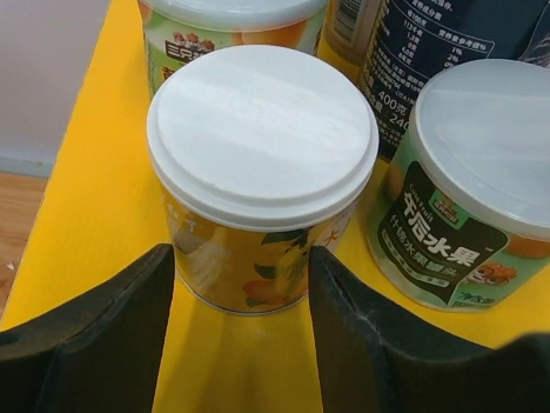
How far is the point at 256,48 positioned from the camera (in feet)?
0.45

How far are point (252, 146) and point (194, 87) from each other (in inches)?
1.02

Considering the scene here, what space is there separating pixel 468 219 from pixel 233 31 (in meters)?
0.09

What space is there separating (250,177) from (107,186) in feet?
0.35

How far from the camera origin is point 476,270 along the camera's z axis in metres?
0.15

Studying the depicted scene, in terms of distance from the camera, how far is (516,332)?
6.98 inches

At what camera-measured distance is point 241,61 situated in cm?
13.4

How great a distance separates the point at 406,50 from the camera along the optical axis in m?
0.17

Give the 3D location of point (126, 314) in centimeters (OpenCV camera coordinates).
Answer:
(-3.2, 2.3, 9.8)

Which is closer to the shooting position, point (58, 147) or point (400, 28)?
point (400, 28)

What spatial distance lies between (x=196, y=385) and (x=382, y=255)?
0.08m

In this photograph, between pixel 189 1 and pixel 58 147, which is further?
pixel 58 147

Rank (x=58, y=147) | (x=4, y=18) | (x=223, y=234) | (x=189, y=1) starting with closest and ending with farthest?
(x=223, y=234)
(x=189, y=1)
(x=4, y=18)
(x=58, y=147)

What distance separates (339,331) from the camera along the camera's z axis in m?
0.09

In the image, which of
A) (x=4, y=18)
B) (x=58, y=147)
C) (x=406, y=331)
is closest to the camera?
(x=406, y=331)

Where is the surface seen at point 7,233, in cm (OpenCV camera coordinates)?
(-33.6, 3.4, 56.0)

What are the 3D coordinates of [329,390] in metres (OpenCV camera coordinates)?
(0.012, 0.042, 0.106)

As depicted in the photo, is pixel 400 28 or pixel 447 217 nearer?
pixel 447 217

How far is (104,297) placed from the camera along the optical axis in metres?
0.10

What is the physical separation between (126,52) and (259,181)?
0.17 m

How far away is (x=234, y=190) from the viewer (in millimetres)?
111

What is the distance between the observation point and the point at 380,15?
0.19 meters

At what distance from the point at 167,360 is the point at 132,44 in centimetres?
17.8
